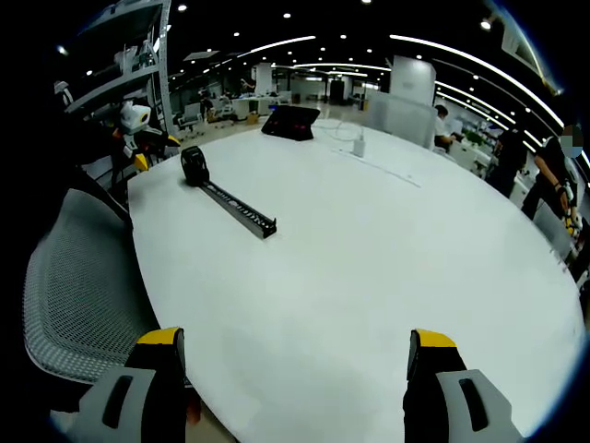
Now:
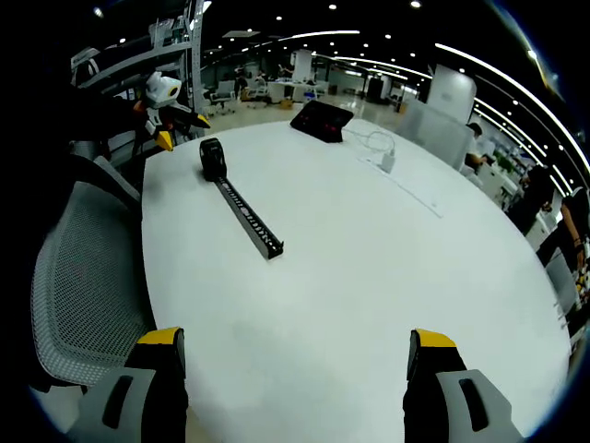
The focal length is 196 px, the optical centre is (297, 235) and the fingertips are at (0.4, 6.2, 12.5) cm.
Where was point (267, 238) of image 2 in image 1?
[259, 220]
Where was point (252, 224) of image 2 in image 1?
[242, 212]
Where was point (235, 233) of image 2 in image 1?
[226, 223]
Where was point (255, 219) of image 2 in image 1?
[245, 207]
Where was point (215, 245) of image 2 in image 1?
[208, 237]
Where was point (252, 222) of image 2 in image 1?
[242, 211]
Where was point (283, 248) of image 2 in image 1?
[276, 226]
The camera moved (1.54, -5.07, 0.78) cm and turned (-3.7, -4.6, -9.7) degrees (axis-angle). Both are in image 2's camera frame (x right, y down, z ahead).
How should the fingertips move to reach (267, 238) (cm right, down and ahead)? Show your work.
Match in image 1: (259, 220)
Lens distortion: small
Corrected for the turn = (259, 220) rotated by (3.7, 4.6, 9.7) degrees = (279, 203)
Shift in y = 203 - 238 = -35 px
Pixels from centre = 203 - 235 = -32 px
Depth = (focal length * move down - pixels from centre * move ahead) / shift = (196 * (-5.07) - (-32) * 0.78) / (-35) = (-993.72 - (-24.96)) / (-35) = -968.76 / (-35) = 27.7 cm
Right of the camera = (x - centre x) * depth / focal length = (267 - 297) * 27.7 / 196 = -4.2 cm
Down from the camera = (y - centre y) * depth / focal length = (238 - 235) * 27.7 / 196 = 0.4 cm
Offset = (right, down, depth) - fingertips = (-4.2, 0.4, 27.7) - (0.4, 6.2, 12.5) = (-4.6, -5.8, 15.2) cm
If I closed now, would that point be between the fingertips? no
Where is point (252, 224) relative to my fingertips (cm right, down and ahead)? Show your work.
Match in image 1: (242, 212)
Lens distortion: small
Corrected for the turn = (242, 212) rotated by (3.7, 4.6, 9.7) degrees = (264, 192)
Shift in y = 192 - 224 = -32 px
Pixels from centre = 192 - 235 = -43 px
Depth = (focal length * move down - pixels from centre * move ahead) / shift = (196 * (-5.07) - (-43) * 0.78) / (-32) = (-993.72 - (-33.54)) / (-32) = -960.18 / (-32) = 30.0 cm
Right of the camera ~ -7.1 cm
Down from the camera ~ -1.7 cm
Offset = (right, down, depth) - fingertips = (-7.1, -1.7, 30.0) - (0.4, 6.2, 12.5) = (-7.5, -7.9, 17.5) cm
If I closed now, would that point be between the fingertips? no
